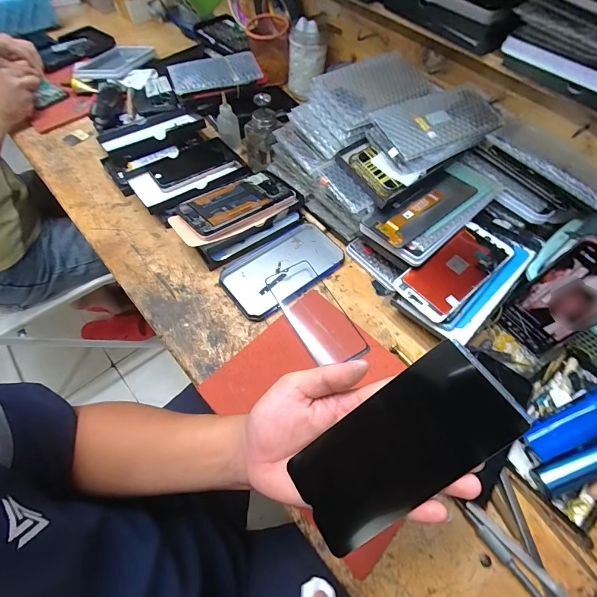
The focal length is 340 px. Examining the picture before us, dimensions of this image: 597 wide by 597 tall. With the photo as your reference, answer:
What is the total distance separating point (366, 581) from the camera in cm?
31.8

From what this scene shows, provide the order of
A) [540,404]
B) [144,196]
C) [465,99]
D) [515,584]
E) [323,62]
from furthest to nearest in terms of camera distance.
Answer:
[323,62], [144,196], [465,99], [540,404], [515,584]

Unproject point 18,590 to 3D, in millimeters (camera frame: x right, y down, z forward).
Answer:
(-167, 174, 200)

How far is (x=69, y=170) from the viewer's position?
1.868 ft

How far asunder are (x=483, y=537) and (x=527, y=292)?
27.4 centimetres

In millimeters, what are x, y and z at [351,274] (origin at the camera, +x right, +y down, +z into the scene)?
(78, -36, 499)

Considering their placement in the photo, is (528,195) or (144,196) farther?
(144,196)

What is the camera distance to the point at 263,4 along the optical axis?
2.148 ft

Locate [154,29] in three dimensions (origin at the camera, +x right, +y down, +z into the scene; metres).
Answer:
(-0.333, -0.623, 0.781)

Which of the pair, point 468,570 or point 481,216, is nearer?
point 468,570

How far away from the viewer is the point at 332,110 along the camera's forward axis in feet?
1.45

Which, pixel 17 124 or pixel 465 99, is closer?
pixel 465 99

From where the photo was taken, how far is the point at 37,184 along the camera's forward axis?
2.465 feet

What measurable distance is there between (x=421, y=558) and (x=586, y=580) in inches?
6.17

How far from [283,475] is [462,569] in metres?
0.22

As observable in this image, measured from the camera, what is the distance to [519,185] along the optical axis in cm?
46.2

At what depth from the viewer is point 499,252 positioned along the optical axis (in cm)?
43.8

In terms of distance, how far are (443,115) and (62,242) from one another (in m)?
0.76

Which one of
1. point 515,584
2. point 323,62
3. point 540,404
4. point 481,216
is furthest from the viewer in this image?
point 323,62

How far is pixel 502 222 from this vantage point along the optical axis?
0.48 m

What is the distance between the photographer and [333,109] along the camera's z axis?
441 mm

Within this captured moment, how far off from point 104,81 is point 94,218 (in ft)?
0.95

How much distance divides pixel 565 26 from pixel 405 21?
0.21 meters
